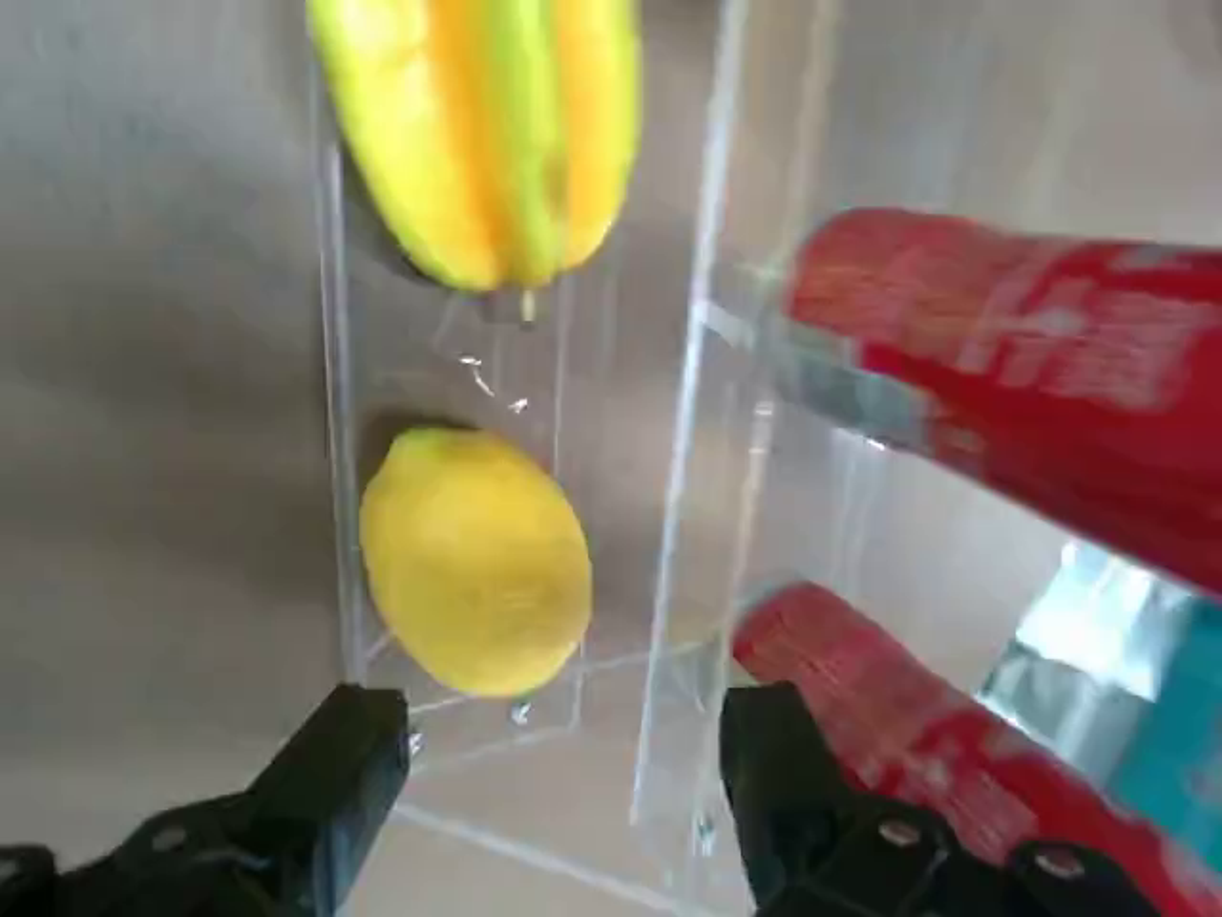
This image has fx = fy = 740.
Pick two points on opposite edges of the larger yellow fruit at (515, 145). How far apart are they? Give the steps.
Real size ≈ 6.6 cm
Edge pixels: (350, 145), (634, 145)
Size in the image = 634 - 350 = 284 px
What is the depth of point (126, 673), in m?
0.216
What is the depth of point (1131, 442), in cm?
10.7
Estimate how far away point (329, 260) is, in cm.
20.0
